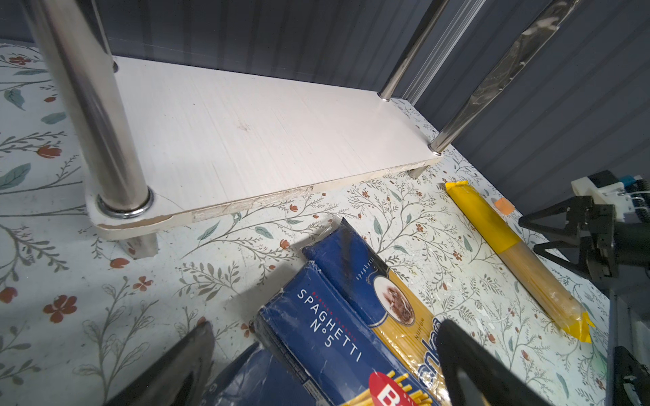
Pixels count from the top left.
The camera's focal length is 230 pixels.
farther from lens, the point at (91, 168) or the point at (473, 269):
the point at (473, 269)
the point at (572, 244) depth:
0.32 metres
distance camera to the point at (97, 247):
0.19 metres
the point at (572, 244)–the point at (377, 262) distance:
0.29 metres
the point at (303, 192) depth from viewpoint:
0.24 metres
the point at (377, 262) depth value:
0.27 metres
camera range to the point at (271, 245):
0.25 metres
